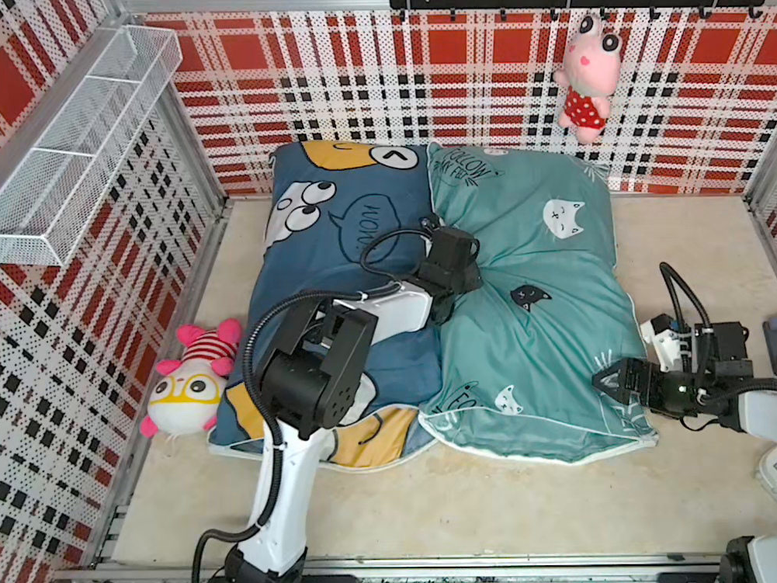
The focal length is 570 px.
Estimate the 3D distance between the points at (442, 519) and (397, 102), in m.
0.746
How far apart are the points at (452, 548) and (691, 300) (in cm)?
47.9
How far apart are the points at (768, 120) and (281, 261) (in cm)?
96.9
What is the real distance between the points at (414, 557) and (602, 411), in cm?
34.8
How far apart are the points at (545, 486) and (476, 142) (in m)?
0.686
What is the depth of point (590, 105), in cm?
98.9
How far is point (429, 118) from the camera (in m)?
1.147
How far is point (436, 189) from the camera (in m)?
1.127
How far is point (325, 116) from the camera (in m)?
1.131
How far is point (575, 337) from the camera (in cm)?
91.0
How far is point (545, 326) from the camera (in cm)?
91.8
